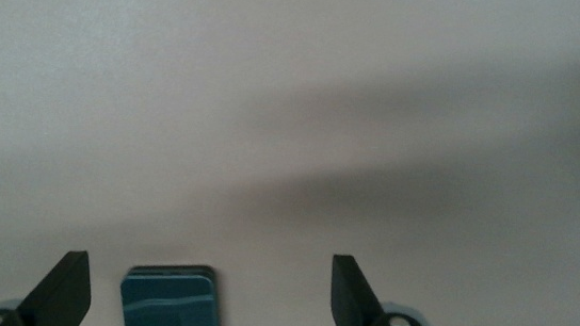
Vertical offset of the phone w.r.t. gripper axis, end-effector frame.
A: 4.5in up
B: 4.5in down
B
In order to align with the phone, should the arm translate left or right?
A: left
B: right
A
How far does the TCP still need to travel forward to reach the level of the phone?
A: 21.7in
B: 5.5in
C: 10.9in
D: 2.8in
B
